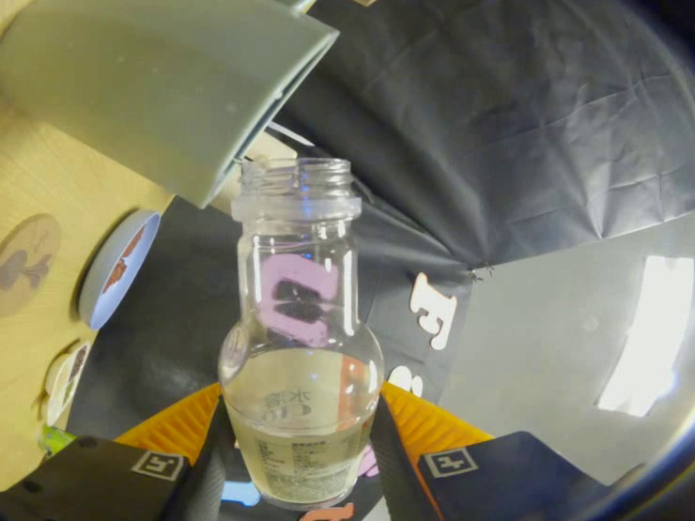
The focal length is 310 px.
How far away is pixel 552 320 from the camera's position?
4.063 ft

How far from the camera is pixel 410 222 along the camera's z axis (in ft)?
4.110

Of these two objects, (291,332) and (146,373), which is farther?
(146,373)

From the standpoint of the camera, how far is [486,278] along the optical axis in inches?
62.65

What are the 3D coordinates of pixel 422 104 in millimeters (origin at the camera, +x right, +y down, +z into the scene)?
(217, -479, 720)

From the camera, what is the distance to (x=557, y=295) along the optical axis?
1243 millimetres

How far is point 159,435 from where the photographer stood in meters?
0.076

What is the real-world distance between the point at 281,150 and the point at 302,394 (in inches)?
15.52

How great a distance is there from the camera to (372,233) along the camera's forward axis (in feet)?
3.597

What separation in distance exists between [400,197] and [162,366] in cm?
97.7

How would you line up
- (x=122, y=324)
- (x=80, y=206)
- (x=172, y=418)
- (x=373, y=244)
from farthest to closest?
(x=373, y=244)
(x=122, y=324)
(x=80, y=206)
(x=172, y=418)

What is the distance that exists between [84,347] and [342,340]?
40.5 centimetres

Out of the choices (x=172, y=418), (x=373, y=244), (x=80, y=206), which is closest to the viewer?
(x=172, y=418)

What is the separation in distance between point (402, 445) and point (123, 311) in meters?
0.685

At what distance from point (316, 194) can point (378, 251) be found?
1019 millimetres

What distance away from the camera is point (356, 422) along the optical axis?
95 millimetres

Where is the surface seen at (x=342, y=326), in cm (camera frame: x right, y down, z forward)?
(-0.1, 2.5, 9.8)

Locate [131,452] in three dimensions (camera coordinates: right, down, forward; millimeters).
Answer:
(-60, 66, 55)

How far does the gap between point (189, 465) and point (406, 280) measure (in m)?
1.134

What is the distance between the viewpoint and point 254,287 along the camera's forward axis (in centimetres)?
9.3

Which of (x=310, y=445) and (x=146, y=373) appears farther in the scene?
(x=146, y=373)

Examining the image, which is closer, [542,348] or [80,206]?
[80,206]

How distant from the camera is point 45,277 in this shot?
0.157 meters
